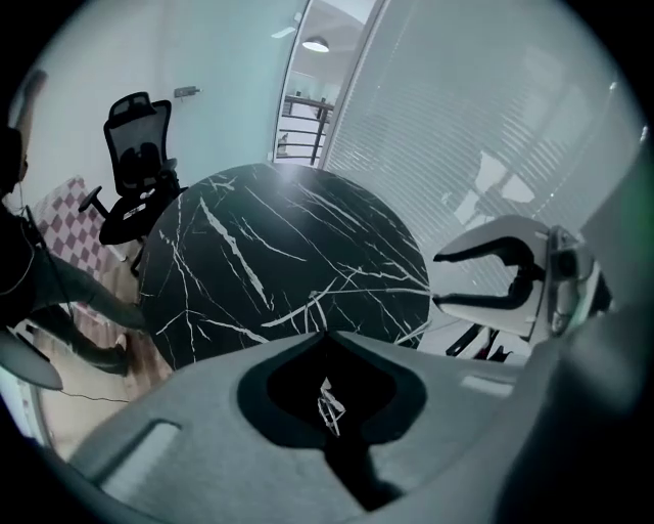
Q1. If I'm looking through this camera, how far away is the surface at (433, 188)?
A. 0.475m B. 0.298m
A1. A

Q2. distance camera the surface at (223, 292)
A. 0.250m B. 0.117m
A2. A

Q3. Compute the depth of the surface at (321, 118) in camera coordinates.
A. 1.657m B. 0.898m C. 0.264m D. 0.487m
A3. A

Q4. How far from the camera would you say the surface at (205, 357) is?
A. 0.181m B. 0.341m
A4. A

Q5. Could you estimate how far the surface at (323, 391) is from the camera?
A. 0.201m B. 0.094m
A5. A

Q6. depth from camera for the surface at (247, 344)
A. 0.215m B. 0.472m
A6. A

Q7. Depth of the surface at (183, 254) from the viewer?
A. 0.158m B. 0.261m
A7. B

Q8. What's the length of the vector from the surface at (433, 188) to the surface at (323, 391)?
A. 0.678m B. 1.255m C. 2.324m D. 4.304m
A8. A

